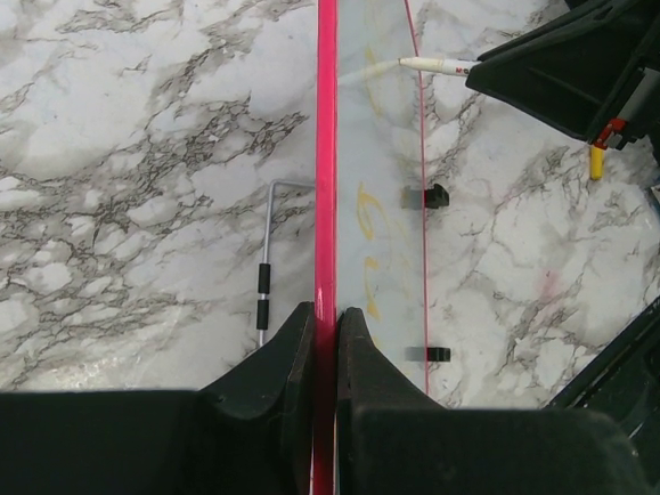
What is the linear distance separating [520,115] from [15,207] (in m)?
0.50

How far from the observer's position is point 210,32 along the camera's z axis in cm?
42.1

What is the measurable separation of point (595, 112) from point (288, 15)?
31.2 cm

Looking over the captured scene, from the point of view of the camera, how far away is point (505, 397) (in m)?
0.44

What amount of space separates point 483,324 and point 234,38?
1.208ft

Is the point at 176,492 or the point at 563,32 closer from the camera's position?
the point at 176,492

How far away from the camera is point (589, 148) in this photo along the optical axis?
516 mm

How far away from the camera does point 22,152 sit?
364 millimetres

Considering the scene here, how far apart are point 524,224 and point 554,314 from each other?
102 mm

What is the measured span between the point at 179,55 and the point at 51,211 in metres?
0.17

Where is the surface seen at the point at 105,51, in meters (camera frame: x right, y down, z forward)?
(-0.193, -0.168, 0.394)

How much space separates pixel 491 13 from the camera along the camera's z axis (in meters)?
0.51

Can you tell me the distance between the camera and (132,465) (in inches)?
1.23

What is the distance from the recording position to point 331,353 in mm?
100

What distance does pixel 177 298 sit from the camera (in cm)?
37.6

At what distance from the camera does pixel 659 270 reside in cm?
51.6

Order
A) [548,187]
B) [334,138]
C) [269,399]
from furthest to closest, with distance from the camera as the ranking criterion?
[548,187] → [334,138] → [269,399]

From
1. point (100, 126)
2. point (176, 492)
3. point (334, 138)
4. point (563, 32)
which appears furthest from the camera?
point (100, 126)

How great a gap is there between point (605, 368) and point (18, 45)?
25.28 inches

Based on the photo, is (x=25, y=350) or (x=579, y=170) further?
(x=579, y=170)

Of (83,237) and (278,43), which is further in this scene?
(278,43)

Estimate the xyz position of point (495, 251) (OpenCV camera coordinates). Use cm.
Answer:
(17.3, 0.4, 46.2)

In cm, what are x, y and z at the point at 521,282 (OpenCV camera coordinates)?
(20.3, 3.7, 46.4)
